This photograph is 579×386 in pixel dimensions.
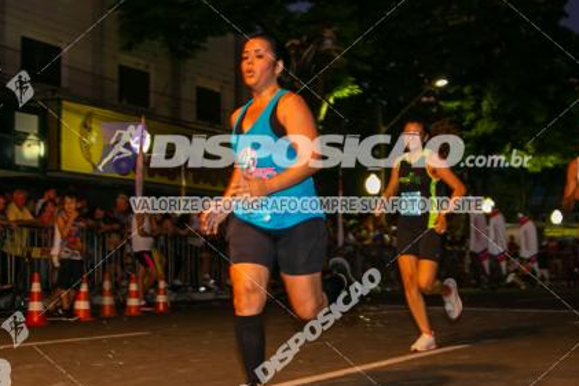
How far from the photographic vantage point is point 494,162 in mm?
42012

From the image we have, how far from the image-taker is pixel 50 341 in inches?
387

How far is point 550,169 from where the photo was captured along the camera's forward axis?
1866 inches

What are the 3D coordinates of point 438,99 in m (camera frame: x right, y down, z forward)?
(6.08, -3.82, 40.97)

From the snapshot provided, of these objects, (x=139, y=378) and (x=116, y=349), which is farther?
(x=116, y=349)

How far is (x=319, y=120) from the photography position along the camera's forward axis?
3261cm

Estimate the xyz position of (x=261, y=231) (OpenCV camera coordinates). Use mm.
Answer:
(-154, 217, 5657)

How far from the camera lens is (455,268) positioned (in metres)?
27.9

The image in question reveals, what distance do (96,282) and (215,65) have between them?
65.7 ft

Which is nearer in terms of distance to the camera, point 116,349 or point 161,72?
point 116,349

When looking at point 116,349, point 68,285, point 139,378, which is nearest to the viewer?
point 139,378

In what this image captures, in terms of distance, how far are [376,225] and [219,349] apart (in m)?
17.8

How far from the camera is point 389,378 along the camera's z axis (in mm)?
6883

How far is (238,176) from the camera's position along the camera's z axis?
220 inches

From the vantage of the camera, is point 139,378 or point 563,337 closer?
point 139,378

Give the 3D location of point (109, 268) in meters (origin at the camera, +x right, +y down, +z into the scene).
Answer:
(-3.24, 1.36, 18.15)

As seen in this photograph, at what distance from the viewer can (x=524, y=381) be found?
21.7 ft

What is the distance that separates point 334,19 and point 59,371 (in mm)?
24807

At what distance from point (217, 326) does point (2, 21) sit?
699 inches

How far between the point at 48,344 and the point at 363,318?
4.66 meters

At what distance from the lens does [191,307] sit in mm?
16666

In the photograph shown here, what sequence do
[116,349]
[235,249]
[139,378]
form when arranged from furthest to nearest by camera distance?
[116,349]
[139,378]
[235,249]

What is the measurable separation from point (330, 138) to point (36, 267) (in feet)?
56.3
